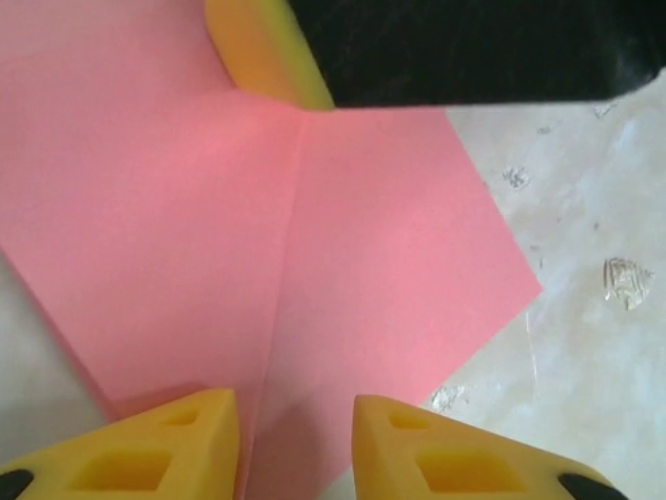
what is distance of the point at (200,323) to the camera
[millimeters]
96 millimeters
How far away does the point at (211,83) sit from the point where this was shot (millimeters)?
101 millimeters
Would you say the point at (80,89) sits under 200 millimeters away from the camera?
Yes
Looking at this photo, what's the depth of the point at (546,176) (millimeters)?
136 millimeters
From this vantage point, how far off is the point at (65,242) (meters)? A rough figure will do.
0.09 meters
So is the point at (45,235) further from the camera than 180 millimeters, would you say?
No
